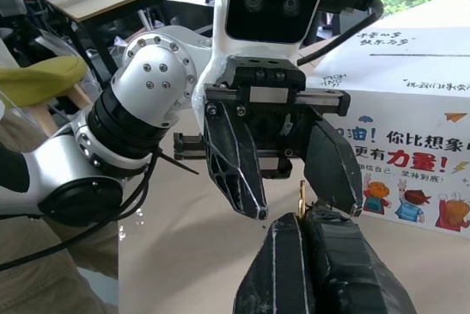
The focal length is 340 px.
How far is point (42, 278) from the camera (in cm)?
55.9
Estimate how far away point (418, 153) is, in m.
0.27
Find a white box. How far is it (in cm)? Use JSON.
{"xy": [443, 98], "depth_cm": 23.3}
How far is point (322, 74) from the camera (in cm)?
29.2
